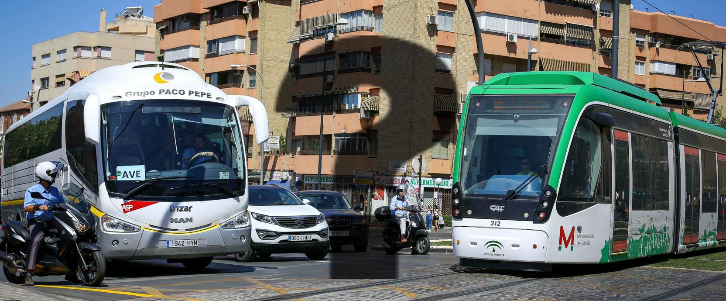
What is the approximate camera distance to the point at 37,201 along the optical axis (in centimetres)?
1170

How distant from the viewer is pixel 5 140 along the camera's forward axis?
2072cm

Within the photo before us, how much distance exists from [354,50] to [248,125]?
12839 millimetres

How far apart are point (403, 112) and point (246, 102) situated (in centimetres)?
3555

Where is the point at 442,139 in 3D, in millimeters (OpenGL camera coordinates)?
(4610, 632, -51500)

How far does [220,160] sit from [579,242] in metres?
5.65

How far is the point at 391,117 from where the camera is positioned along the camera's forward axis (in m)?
50.8

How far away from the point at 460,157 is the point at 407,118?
119 ft

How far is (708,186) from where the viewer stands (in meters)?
19.7

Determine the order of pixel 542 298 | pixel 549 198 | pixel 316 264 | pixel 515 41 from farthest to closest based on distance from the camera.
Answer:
1. pixel 515 41
2. pixel 316 264
3. pixel 549 198
4. pixel 542 298

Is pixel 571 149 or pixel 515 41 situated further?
pixel 515 41

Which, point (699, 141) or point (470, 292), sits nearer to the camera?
point (470, 292)

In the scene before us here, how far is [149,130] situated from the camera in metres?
13.6

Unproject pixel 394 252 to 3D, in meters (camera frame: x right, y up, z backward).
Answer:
(0.78, -2.51, -21.95)

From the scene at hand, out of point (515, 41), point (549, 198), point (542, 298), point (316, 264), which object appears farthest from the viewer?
point (515, 41)

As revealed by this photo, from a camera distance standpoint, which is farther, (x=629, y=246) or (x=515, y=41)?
(x=515, y=41)

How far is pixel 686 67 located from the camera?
2650 inches

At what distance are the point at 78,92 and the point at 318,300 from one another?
6.57 metres

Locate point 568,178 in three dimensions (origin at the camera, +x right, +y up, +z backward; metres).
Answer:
(3.05, -0.41, -13.20)

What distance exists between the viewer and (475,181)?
44.2 ft

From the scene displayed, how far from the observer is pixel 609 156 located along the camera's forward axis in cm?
1427

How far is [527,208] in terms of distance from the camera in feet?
42.5

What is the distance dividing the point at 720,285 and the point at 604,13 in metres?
49.3
